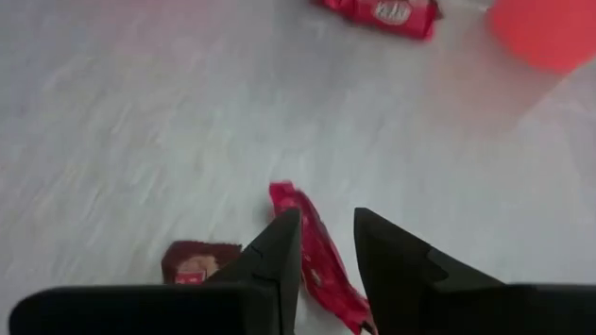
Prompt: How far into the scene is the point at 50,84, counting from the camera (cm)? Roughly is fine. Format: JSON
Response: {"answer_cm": 19}

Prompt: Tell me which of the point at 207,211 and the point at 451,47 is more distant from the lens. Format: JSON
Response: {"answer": "point at 451,47"}

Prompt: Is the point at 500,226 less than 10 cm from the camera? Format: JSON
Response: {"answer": false}

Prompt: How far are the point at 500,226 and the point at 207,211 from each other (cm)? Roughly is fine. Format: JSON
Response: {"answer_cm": 20}

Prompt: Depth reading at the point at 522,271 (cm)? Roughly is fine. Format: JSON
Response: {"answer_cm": 20}

